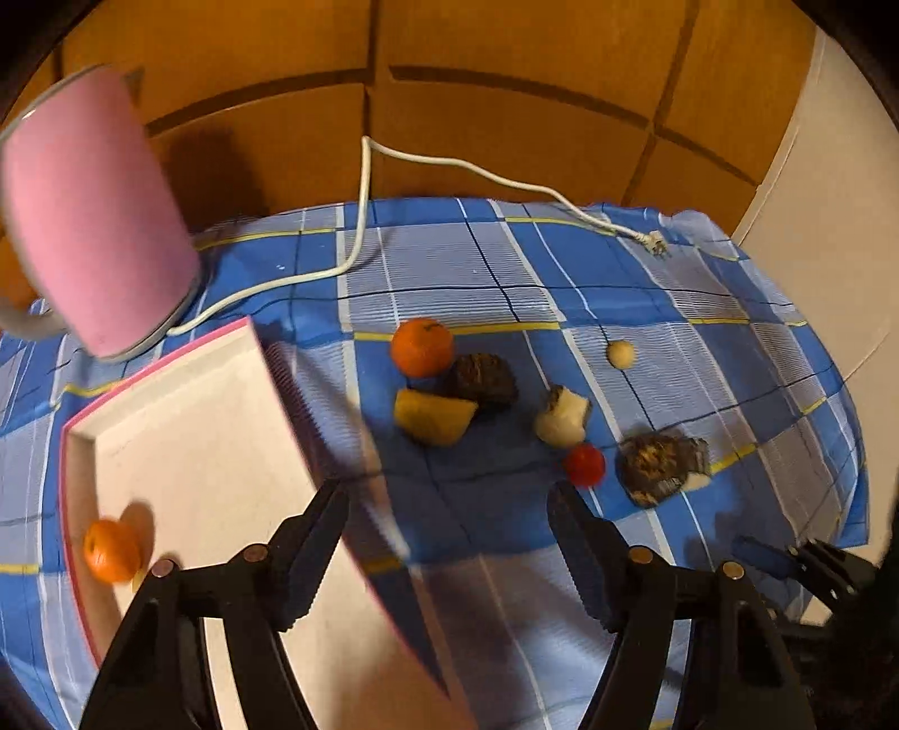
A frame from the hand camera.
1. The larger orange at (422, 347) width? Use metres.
0.040 metres
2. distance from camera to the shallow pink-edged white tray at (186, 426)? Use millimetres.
180 millimetres
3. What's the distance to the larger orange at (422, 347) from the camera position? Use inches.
8.0 inches
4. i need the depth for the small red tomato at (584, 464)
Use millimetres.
186 millimetres
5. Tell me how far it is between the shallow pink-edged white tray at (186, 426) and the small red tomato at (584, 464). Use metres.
0.252 metres
